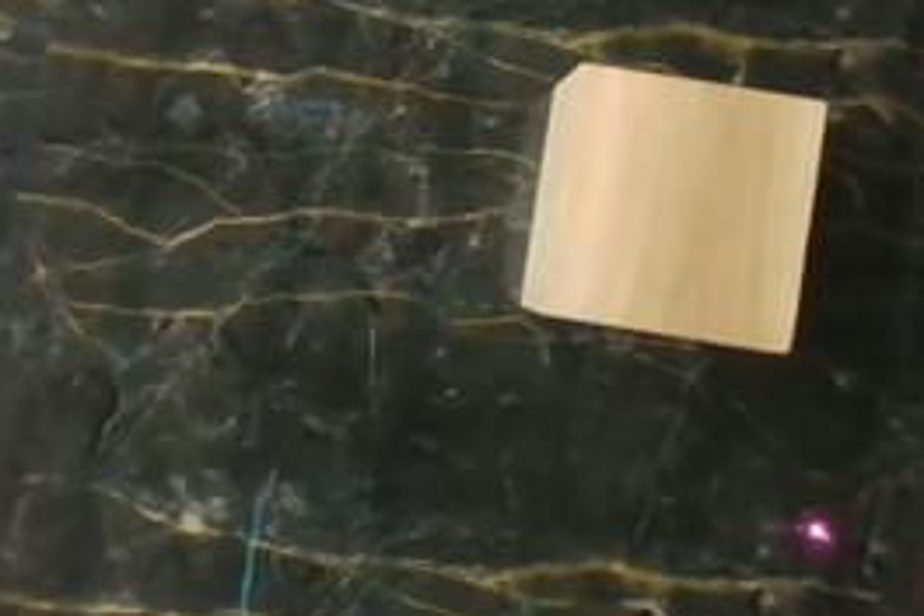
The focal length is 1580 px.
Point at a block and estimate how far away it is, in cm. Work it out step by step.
Pixel: (680, 155)
Edge pixels: (654, 330), (693, 81)
Span in the image = √((693 − 654)² + (330 − 81)²) = 252 px
Physical span ≈ 5.9 cm
Depth = focal length × physical span ÷ span in the image = 1580 × 5.9 ÷ 252 = 37.0 cm
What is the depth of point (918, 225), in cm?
42.9
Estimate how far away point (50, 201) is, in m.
0.425
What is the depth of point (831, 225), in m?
0.429
